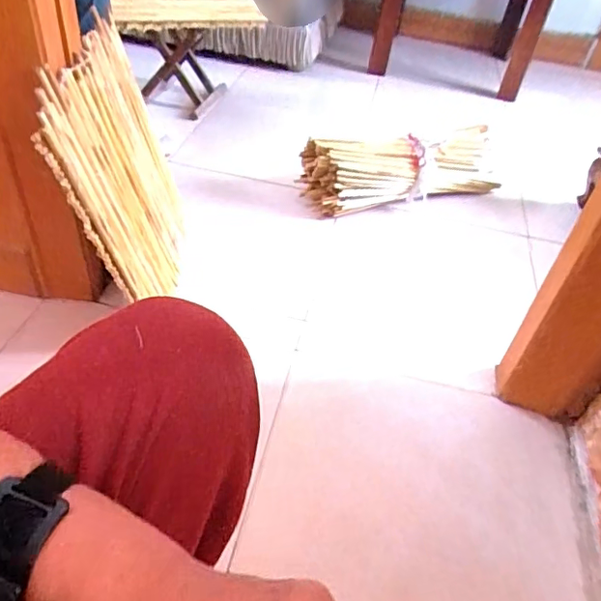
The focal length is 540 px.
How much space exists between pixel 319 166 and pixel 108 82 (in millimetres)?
536

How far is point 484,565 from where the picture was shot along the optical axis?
2.460 feet

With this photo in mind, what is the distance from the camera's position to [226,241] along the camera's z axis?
1510mm

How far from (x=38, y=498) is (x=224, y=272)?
1.287 metres

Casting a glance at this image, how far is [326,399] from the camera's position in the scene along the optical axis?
907 mm

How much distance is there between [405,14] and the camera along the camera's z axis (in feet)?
7.736

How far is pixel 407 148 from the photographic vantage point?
131.1cm

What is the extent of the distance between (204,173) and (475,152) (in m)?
0.734

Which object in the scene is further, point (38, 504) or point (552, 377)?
point (552, 377)

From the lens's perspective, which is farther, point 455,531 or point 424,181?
point 424,181

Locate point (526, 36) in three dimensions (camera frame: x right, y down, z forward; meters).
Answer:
(0.799, -0.936, 1.903)

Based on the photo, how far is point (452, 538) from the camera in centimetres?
77.6

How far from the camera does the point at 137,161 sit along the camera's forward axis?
0.969 m

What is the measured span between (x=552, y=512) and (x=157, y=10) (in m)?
1.455

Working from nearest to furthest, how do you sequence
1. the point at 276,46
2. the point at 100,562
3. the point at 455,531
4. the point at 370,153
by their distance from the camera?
the point at 100,562
the point at 455,531
the point at 370,153
the point at 276,46

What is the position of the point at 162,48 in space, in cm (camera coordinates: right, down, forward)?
(-43.2, -79.0, 168.6)

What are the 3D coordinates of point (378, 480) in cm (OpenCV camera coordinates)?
(11.9, 27.6, 82.3)

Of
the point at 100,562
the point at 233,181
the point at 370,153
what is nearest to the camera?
the point at 100,562

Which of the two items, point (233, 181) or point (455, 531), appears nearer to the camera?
point (455, 531)

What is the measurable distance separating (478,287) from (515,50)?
110.3 cm

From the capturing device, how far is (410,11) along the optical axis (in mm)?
2327

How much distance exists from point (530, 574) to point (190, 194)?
3.904 feet

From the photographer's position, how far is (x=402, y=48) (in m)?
1.967
